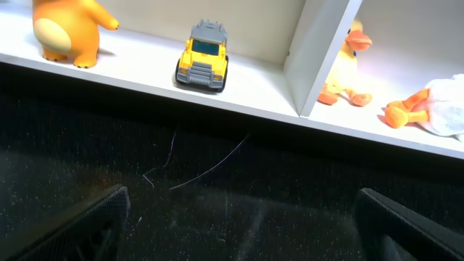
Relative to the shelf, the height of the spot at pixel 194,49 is 1.9 in.
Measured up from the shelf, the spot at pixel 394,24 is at 4.3 in.
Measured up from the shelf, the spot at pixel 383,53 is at 2.6 in.
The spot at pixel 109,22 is 2.2 in above the shelf.
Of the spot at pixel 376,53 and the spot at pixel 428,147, the spot at pixel 428,147 is lower.
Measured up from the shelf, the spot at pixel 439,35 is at 4.3 in.
